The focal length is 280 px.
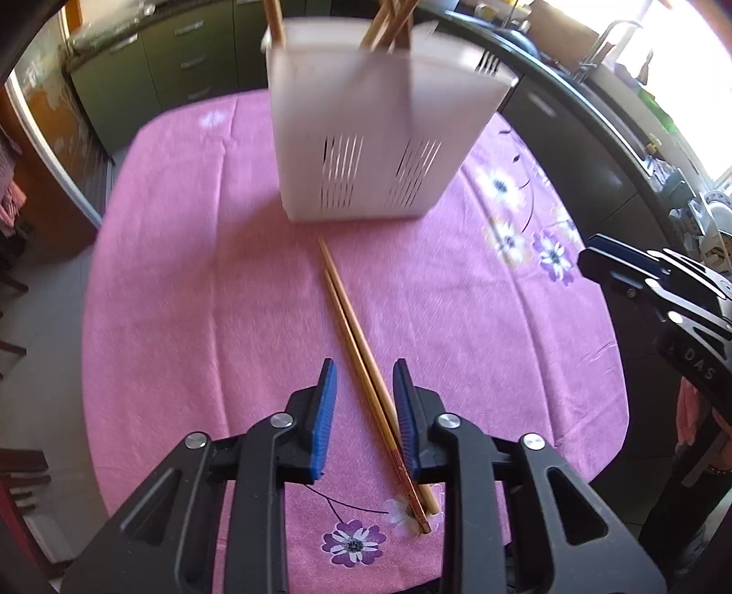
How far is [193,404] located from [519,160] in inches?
18.93

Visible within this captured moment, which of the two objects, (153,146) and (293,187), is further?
(153,146)

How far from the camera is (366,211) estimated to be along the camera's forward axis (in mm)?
231

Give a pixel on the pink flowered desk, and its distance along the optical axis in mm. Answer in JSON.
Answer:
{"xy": [191, 283], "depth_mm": 198}

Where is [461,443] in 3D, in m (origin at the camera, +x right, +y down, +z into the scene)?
(0.026, 0.038, 0.065)

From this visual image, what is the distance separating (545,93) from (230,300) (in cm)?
77.9

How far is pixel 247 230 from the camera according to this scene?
222 millimetres

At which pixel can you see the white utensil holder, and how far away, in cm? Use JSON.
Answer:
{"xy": [366, 150], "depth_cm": 16.2}

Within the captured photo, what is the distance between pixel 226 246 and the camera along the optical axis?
21.4 centimetres

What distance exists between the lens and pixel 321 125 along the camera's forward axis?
136 mm

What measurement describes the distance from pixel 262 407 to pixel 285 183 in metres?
0.158

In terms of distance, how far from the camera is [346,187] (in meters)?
0.196

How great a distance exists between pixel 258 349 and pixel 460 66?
22.0cm

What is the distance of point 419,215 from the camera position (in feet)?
0.817

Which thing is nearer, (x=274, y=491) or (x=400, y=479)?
(x=274, y=491)

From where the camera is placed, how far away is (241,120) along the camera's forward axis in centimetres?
27.4

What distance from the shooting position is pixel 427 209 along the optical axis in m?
0.243

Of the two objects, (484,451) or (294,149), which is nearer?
(484,451)

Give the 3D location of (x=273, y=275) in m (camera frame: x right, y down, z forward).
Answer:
(-0.070, -0.019, 0.212)
